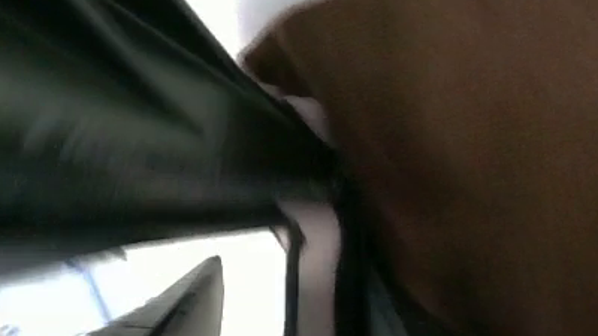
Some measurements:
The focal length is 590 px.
how much left or right till im lined up with the dark brown sock at [539, 142]
In mm, please. Leave out the unit. Use signs: + is right. -> 45
